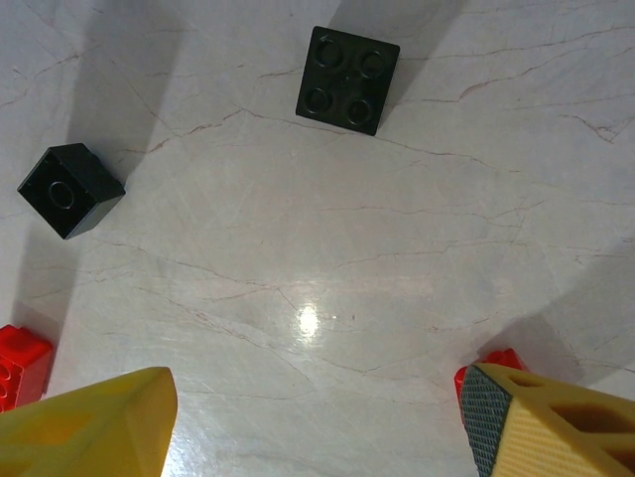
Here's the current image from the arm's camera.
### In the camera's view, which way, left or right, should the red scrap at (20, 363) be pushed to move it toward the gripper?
right

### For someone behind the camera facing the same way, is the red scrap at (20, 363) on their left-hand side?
yes

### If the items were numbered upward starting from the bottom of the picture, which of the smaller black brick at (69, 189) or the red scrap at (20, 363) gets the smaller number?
the red scrap

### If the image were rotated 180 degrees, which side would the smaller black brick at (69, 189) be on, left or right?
right

